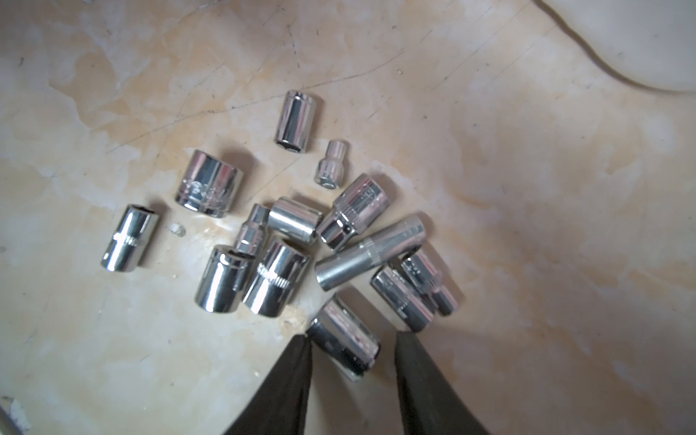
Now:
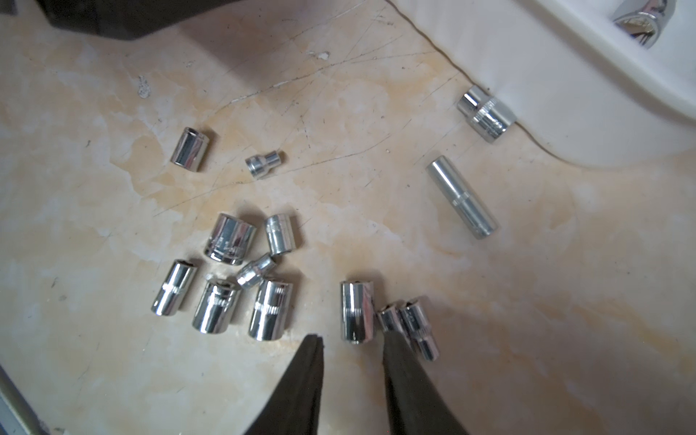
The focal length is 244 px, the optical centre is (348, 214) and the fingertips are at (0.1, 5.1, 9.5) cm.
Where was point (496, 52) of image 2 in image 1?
out of view
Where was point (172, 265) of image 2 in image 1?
[125, 211]
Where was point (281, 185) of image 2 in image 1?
[262, 115]
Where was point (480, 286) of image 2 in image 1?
[512, 244]
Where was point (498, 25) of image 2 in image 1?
out of view
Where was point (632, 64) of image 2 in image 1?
out of view
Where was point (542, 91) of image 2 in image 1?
out of view
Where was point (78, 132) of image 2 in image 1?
[8, 46]
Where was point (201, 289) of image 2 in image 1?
[166, 243]
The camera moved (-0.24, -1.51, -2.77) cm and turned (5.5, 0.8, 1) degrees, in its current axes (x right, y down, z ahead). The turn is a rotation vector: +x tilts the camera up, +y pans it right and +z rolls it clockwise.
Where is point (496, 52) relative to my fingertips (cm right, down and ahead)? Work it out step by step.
Match in image 1: out of view, so can't triangulate
Estimated depth ≈ 11.7 cm
Right of the camera ≈ 7.1 cm
Down from the camera ≈ -7.3 cm
From the fingertips = (right, down, depth) - fingertips = (7.1, -7.3, 11.7) - (0.1, 5.1, 9.5) = (7.0, -12.4, 2.2) cm
Between the fingers? no
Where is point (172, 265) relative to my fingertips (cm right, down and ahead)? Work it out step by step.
Match in image 1: (125, 211)
Lens distortion: small
Corrected for the turn = (125, 211) rotated by (-5.5, -0.8, -1) degrees = (118, 239)
Shift in x = 118 - 172 = -54 px
Pixels from centre = 118 - 348 = -230 px
Depth = (focal length · move right - pixels from centre · move ahead) / shift = (244 · (-0.24) - (-230) · (-2.77)) / (-54) = (-58.56 - 637.1) / (-54) = -695.66 / (-54) = 12.9 cm
Right of the camera ≈ -9.4 cm
Down from the camera ≈ 2.5 cm
From the fingertips = (right, down, depth) - fingertips = (-9.4, 2.5, 12.9) - (0.1, 5.1, 9.5) = (-9.5, -2.6, 3.4) cm
Between the fingers? no
